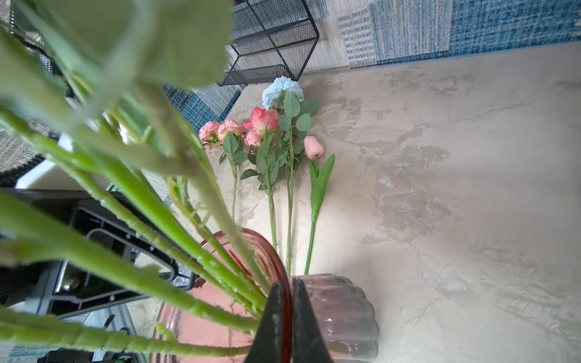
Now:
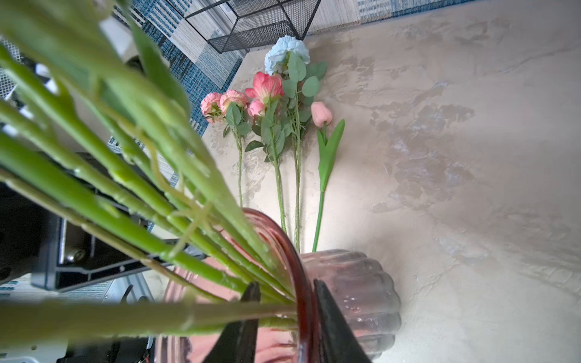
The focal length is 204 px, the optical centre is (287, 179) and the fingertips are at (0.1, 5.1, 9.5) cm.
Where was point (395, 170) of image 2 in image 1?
[381, 203]
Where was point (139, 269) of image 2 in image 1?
[130, 298]
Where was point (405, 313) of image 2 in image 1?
[392, 347]
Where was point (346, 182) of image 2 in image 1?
[336, 213]
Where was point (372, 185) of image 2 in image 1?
[360, 217]
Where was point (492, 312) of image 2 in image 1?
[474, 347]
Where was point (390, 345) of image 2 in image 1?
out of view
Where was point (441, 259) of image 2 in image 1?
[425, 292]
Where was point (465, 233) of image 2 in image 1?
[446, 266]
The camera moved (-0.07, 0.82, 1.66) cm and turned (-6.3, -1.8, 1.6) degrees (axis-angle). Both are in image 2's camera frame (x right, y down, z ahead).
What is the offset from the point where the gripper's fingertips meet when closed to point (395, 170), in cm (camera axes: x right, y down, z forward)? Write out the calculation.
Match in image 1: (381, 203)
Lens distortion: small
Corrected for the turn = (381, 203) rotated by (6.3, 1.8, -1.6) degrees = (389, 178)
Parallax in y = 178 - 170 = 8 px, too small to triangulate
Depth by eye ≈ 29.0 cm
Right of the camera = (x - centre x) × depth / focal length = (395 - 287) × 29.0 / 204 = 15.4 cm
Down from the camera = (y - centre y) × depth / focal length = (170 - 179) × 29.0 / 204 = -1.3 cm
From the fingertips = (right, down, depth) - fingertips = (15.4, -1.3, 29.0) - (0.1, 5.1, 9.5) = (15.3, -6.4, 19.5) cm
Would the fingertips close on that exact spot? no
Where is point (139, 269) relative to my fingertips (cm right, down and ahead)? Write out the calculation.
Match in image 1: (130, 298)
Lens distortion: small, but non-square pixels can throw off triangulation
Depth by eye ≈ 14.6 cm
Right of the camera ≈ -10.6 cm
Down from the camera ≈ 6.0 cm
From the fingertips = (right, down, depth) - fingertips = (-10.6, 6.0, 14.6) - (0.1, 5.1, 9.5) = (-10.7, 0.9, 5.1) cm
Would the fingertips close on that exact spot? no
